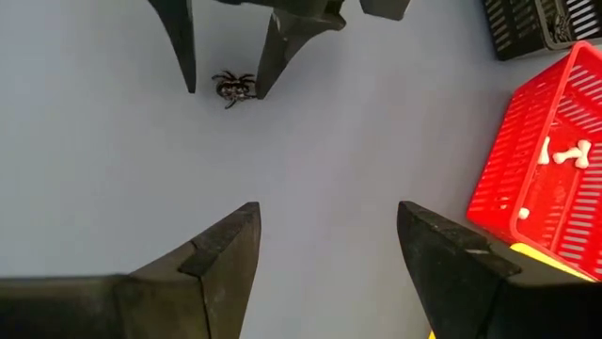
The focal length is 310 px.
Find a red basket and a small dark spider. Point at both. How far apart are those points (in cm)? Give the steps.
Red basket: pixel (548, 188), depth ~ 26.0 cm
Small dark spider: pixel (232, 88), depth ~ 21.9 cm
Offset across the image ~ 27.3 cm
Depth offset = 26.0 - 21.9 = 4.1 cm
Total distance = sqrt(offset across the image**2 + depth offset**2) = sqrt(27.3**2 + 4.1**2) = 27.6 cm
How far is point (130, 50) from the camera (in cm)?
20.9
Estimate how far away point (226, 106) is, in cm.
21.7
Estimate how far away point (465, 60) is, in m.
0.26
